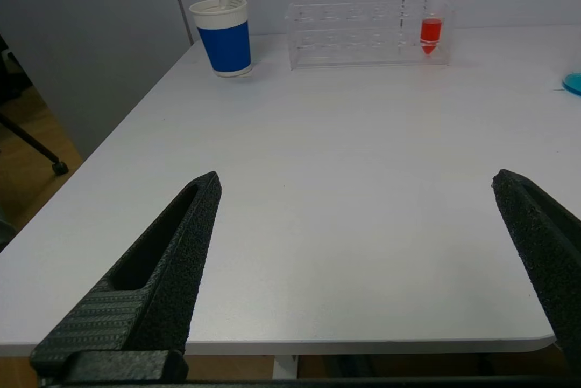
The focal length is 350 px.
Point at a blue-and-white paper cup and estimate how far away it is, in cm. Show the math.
Location: (221, 18)
Endpoints: (202, 39), (248, 36)
Apparent span = sqrt((248 - 202)**2 + (39 - 36)**2) = 46 px
Actual span ~ 6.5 cm
Distance = focal length * actual span / apparent span = 350 * 6.5 / 46 = 49.5 cm
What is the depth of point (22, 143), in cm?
178.6
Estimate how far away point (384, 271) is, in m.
0.247
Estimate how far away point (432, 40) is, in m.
0.496
